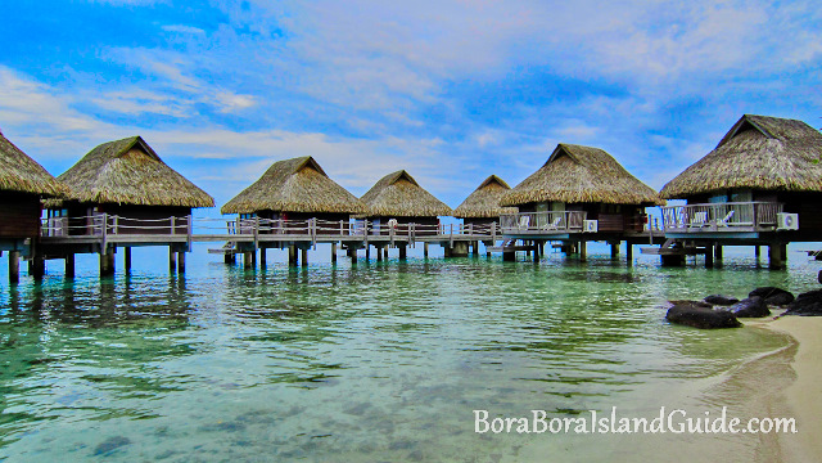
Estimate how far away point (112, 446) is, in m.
4.889
